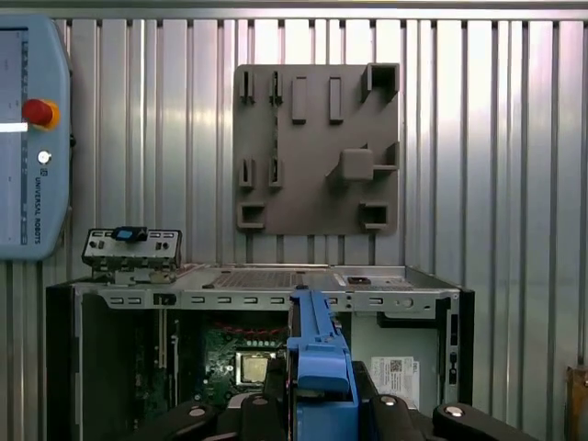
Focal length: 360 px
**Question:** So which is further, the spot at pixel 78,310 or the teach pendant located at 31,138?
1) the spot at pixel 78,310
2) the teach pendant located at 31,138
**Answer:** 2) the teach pendant located at 31,138

**Question:** Find the distance between the teach pendant located at 31,138 and the spot at pixel 436,55.
1) 18.1 centimeters
2) 10.8 centimeters
3) 51.4 centimeters
4) 30.6 centimeters
**Answer:** 3) 51.4 centimeters

**Question:** Estimate how far from the lens the spot at pixel 237,90 is.
1) 46.2 centimeters
2) 5.6 centimeters
3) 22.8 centimeters
4) 11.3 centimeters
**Answer:** 1) 46.2 centimeters

